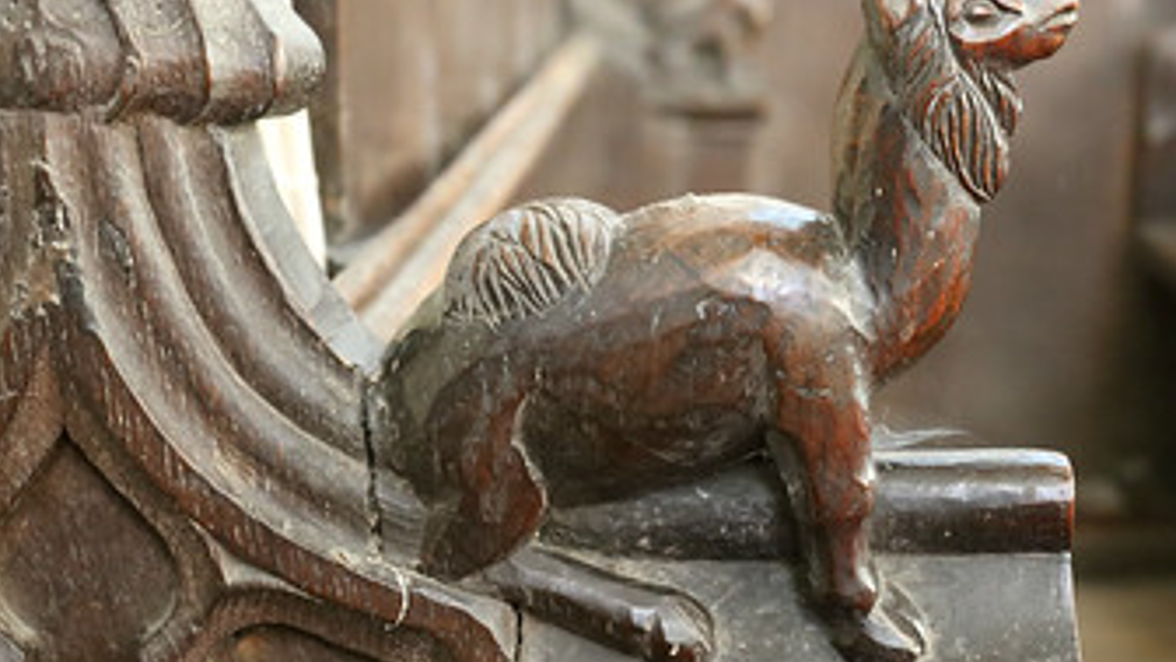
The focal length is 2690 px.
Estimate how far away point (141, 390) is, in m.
0.75
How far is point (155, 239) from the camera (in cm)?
75.6
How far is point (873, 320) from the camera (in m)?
0.75
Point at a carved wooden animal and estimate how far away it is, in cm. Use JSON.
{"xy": [722, 327], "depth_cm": 74.2}
